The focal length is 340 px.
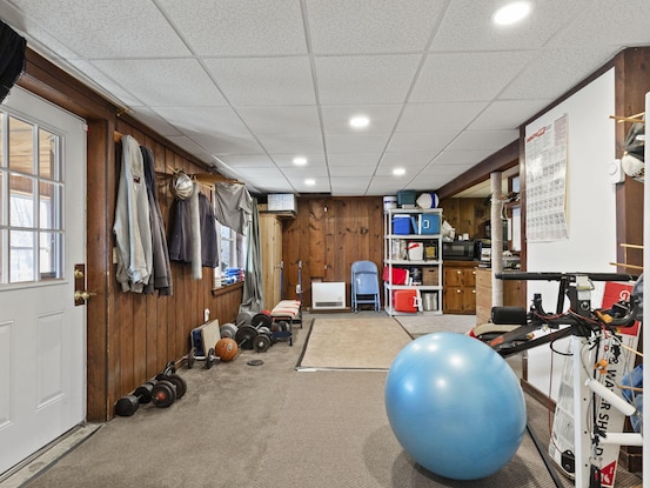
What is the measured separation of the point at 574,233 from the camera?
2194 mm

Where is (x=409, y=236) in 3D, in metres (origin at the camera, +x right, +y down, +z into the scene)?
(1.60, -0.13, 6.29)

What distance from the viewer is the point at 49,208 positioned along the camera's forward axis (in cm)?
215

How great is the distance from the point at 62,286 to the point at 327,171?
10.7ft

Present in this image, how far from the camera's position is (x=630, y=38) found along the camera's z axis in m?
1.66

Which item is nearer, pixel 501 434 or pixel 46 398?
pixel 501 434

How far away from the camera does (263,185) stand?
5.59m

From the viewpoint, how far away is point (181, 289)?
354 cm

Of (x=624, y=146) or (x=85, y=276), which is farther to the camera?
(x=85, y=276)

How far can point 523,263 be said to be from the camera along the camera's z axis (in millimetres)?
2915

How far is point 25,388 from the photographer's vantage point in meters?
1.92

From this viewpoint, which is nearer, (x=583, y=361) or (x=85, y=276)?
(x=583, y=361)

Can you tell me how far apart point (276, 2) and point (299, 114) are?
1.22 metres

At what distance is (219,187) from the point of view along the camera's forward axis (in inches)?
165

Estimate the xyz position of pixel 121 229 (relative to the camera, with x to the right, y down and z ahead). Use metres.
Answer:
(-1.45, -0.10, 2.42)

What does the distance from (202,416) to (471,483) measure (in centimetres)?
181

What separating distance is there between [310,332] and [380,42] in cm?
403

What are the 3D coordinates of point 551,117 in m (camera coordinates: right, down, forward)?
(1.65, -0.92, 2.41)

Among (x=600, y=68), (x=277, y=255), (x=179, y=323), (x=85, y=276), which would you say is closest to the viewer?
(x=600, y=68)

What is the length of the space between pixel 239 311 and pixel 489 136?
4192 mm

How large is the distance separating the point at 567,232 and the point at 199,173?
11.9 feet

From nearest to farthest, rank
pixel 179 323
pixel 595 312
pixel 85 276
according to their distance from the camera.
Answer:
pixel 595 312, pixel 85 276, pixel 179 323

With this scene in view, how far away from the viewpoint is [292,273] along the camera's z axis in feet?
23.2
